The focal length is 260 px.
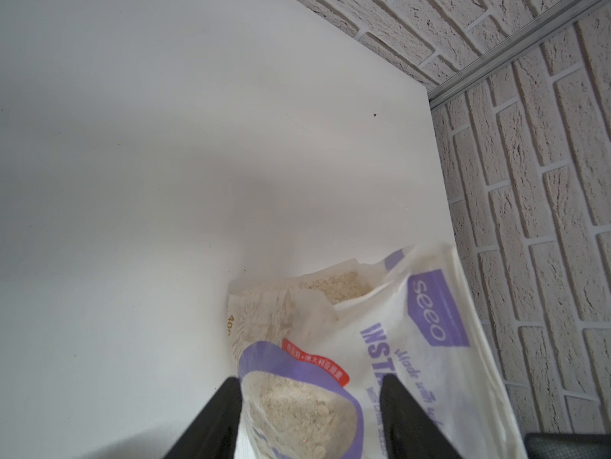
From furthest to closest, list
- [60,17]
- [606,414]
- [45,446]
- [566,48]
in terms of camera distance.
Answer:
1. [566,48]
2. [606,414]
3. [60,17]
4. [45,446]

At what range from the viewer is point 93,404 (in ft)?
0.596

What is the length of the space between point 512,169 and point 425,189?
0.214 m

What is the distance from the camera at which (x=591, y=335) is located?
42.6cm

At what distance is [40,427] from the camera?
0.167 metres

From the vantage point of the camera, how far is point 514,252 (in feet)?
1.722

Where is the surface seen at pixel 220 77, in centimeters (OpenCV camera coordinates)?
(-9.3, -15.5, 29.1)

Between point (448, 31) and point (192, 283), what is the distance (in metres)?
0.568

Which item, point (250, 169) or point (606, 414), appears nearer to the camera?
point (250, 169)

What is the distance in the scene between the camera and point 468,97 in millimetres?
608

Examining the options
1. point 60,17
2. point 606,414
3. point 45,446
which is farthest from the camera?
point 606,414

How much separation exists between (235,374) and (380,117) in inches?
16.79

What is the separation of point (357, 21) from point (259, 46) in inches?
7.81

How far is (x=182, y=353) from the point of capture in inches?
8.53

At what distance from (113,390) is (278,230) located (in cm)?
18.3

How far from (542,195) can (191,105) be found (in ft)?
2.039

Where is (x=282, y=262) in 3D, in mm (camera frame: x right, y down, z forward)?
(-25, 34, 285)

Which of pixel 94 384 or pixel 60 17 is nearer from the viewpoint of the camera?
pixel 94 384

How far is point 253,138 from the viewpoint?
0.978ft

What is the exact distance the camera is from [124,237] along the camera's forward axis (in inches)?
8.33

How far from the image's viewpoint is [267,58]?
13.23 inches

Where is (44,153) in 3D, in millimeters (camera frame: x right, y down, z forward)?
(-189, -51, 196)

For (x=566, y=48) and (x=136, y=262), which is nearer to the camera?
(x=136, y=262)
